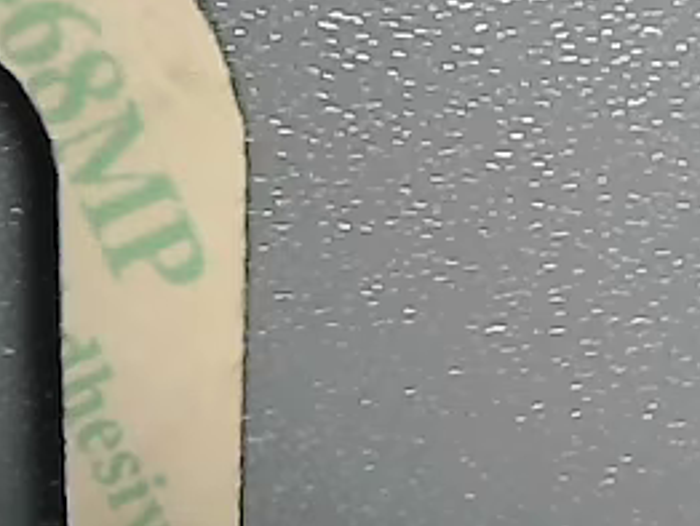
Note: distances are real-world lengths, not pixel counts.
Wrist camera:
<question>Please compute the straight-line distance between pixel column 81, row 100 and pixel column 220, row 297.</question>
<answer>1.5cm</answer>
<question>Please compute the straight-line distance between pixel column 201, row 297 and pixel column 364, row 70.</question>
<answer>1.7cm</answer>
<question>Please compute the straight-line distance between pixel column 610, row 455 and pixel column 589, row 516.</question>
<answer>0.5cm</answer>
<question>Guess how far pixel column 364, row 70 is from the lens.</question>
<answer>11.2cm</answer>
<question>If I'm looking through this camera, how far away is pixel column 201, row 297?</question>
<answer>11.2cm</answer>
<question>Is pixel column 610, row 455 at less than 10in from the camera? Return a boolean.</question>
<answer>True</answer>
